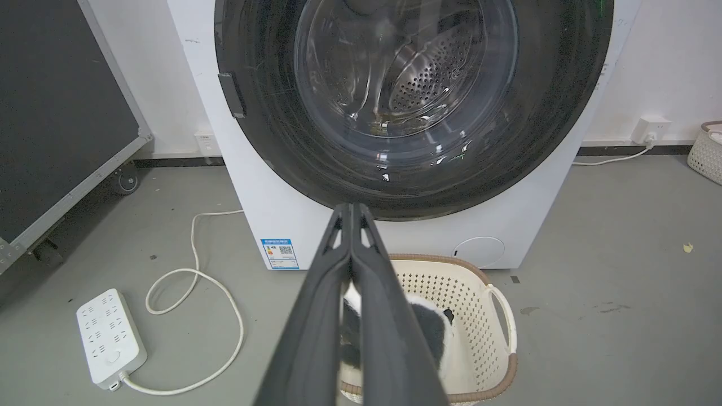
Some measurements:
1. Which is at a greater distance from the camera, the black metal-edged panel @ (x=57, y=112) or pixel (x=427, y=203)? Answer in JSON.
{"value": "black metal-edged panel @ (x=57, y=112)"}
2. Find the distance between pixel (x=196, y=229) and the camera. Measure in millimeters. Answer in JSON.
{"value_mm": 856}
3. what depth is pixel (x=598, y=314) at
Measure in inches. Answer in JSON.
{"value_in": 22.6}
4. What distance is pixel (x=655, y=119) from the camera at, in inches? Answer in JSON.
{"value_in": 36.3}
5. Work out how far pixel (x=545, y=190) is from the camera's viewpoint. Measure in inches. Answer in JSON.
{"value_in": 19.4}
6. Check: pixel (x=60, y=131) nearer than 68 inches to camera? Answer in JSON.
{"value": true}
